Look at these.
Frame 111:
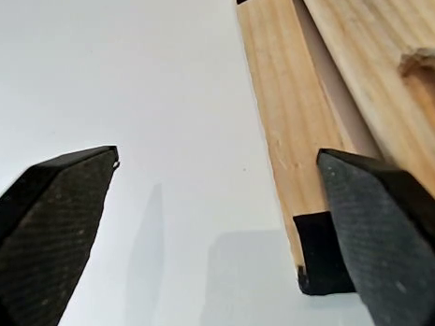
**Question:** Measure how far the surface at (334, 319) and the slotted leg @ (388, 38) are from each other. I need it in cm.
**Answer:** 8.8

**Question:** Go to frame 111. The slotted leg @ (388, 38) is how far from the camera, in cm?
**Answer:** 8.7

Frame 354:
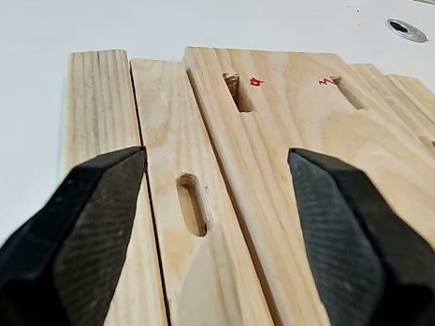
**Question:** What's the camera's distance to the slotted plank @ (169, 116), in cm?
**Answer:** 15.3

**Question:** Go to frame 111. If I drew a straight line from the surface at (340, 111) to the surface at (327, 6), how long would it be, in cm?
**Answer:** 3.9

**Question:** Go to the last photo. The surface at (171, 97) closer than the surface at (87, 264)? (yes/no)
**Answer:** no

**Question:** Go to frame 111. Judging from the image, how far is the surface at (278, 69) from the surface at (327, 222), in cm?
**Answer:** 6.4

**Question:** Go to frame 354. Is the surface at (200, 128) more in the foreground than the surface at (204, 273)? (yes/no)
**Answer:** no

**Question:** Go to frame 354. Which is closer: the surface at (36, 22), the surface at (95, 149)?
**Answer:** surface at (95, 149)

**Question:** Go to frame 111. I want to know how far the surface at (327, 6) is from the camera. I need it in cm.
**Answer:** 10.1

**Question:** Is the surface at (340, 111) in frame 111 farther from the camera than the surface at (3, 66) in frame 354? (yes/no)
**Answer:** no

